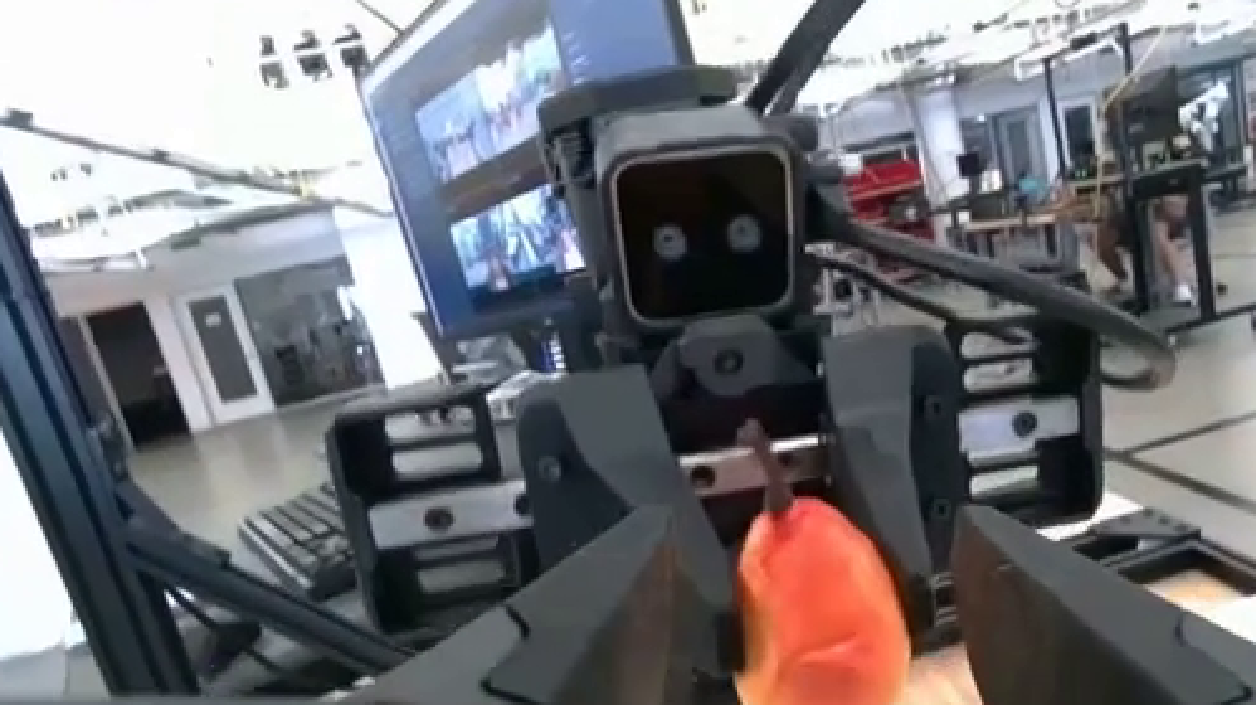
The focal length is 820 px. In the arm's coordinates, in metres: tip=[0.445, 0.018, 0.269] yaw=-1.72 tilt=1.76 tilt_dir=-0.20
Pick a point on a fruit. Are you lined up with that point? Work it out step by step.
Fruit: pixel (811, 610)
Where the gripper would land if lowered vertically: (832, 600)
Offset right in the picture ≈ -0.003 m
Offset up in the picture ≈ 0.000 m
Picture right, in the arm's axes = (cos(yaw), sin(yaw)) = (cos(-1.72), sin(-1.72)) = (-0.149, -0.989)
Picture up, in the arm's axes = (-sin(yaw), cos(yaw)) = (0.989, -0.149)
Move = offset right * picture right + offset up * picture up = -0.003 * (-0.149, -0.989) + 0.000 * (0.989, -0.149) = (0.000, 0.003) m
Goal = tip + move = (0.445, 0.018) + (0.000, 0.003) = (0.445, 0.021) m
Length of the move = sqrt(0.000^2 + 0.003^2) = 0.003 m
Lined up (within 0.02 m)? 0.003 < 0.02, so yes
